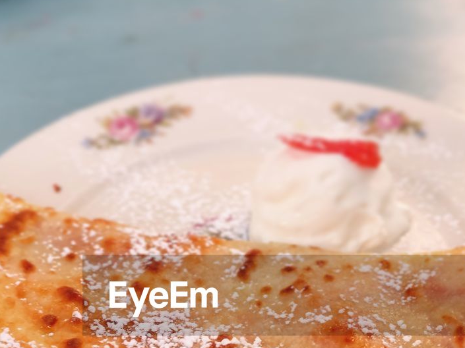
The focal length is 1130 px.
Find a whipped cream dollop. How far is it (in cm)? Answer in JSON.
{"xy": [327, 197], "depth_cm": 38.5}
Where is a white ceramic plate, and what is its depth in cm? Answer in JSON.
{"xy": [217, 198], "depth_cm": 41.0}
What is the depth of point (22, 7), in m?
0.55
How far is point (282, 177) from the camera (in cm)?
39.1
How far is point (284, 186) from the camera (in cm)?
39.0
